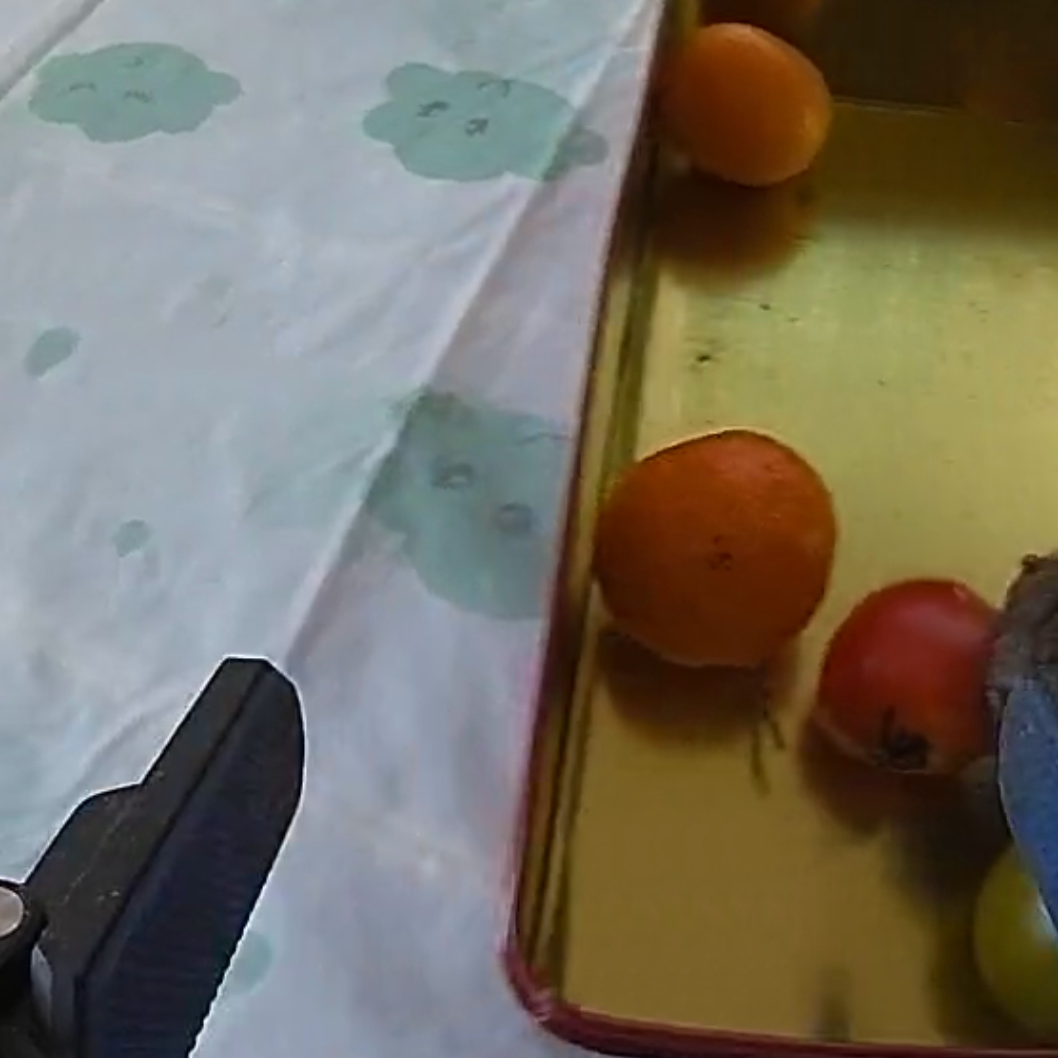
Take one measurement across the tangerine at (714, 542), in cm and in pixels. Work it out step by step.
Actual size ≈ 3.6 cm
Opposite edges: (714, 434), (714, 665)
Size in pixels = 665 - 434 = 231 px
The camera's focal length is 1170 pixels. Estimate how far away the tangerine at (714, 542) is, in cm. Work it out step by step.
Depth = focal length · actual size / size in pixels = 1170 · 3.6 / 231 = 18.2 cm
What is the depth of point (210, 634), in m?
0.20
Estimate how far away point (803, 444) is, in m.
0.23
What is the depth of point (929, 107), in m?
0.29
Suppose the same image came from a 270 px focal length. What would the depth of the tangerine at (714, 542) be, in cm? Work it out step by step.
Depth = focal length · actual size / size in pixels = 270 · 3.6 / 231 = 4.2 cm
